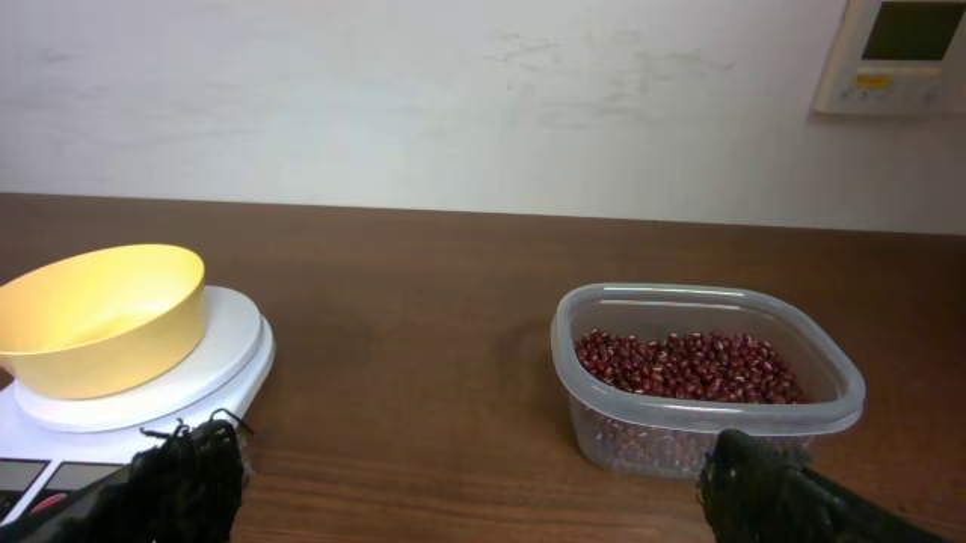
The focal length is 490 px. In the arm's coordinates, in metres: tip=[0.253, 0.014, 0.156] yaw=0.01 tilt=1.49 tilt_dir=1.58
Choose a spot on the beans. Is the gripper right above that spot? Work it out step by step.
Beans: pixel (696, 364)
Spot straight below the gripper: below the picture
Offset right in the picture ≈ 0.138 m
Offset up in the picture ≈ 0.179 m
Picture right, in the arm's axes = (cos(yaw), sin(yaw)) = (cos(0.01), sin(0.01)) = (1.000, 0.010)
Picture up, in the arm's axes = (-sin(yaw), cos(yaw)) = (-0.010, 1.000)
Move = offset right · picture right + offset up · picture up = 0.138 · (1.000, 0.010) + 0.179 · (-0.010, 1.000) = (0.136, 0.180) m
Goal = tip + move = (0.253, 0.014) + (0.136, 0.180) = (0.389, 0.194) m
Distance to move = √(0.136² + 0.180²) = 0.226 m
Lined up (within 0.02 m)? 0.226 ≥ 0.02, so no
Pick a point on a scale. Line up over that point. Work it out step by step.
Scale: pixel (157, 403)
Spot straight below the gripper: below the picture
Offset right in the picture ≈ -0.188 m
Offset up in the picture ≈ 0.140 m
Picture right, in the arm's axes = (cos(yaw), sin(yaw)) = (cos(0.01), sin(0.01)) = (1.000, 0.010)
Picture up, in the arm's axes = (-sin(yaw), cos(yaw)) = (-0.010, 1.000)
Move = offset right · picture right + offset up · picture up = -0.188 · (1.000, 0.010) + 0.140 · (-0.010, 1.000) = (-0.189, 0.138) m
Goal = tip + move = (0.253, 0.014) + (-0.189, 0.138) = (0.064, 0.152) m
Distance to move = √((-0.189)² + 0.138²) = 0.234 m
Lined up to begin with (within 0.02 m)? 0.234 ≥ 0.02, so no
